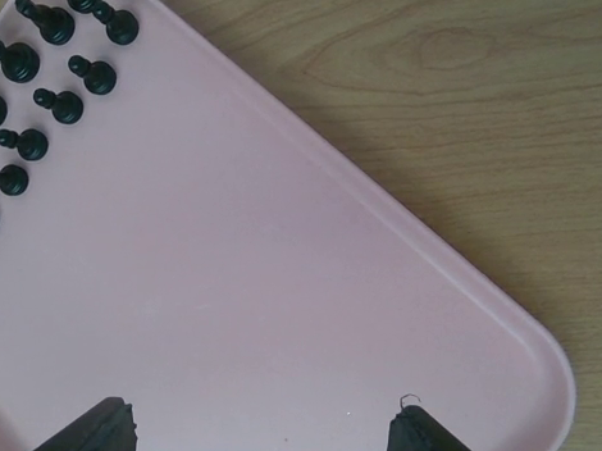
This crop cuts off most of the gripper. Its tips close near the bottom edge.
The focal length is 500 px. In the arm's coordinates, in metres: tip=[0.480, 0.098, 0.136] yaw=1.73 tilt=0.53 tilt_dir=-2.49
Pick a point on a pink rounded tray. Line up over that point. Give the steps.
Pink rounded tray: at (192, 263)
Going straight down, the gripper lands at: (344, 338)
Gap right in the picture ≈ -0.069 m
Gap up in the picture ≈ 0.031 m
Picture right, in the arm's axes = (cos(yaw), sin(yaw)) = (cos(1.73), sin(1.73)) = (-0.159, 0.987)
Picture up, in the arm's axes = (-sin(yaw), cos(yaw)) = (-0.987, -0.159)
Move = gap right × picture right + gap up × picture up = -0.069 × (-0.159, 0.987) + 0.031 × (-0.987, -0.159) = (-0.020, -0.073) m
Target = tip + move = (0.480, 0.098) + (-0.020, -0.073) = (0.460, 0.025) m
Length of the move = √((-0.020)² + (-0.073)²) = 0.076 m
Lined up already (within 0.02 m)? 0.076 ≥ 0.02, so no
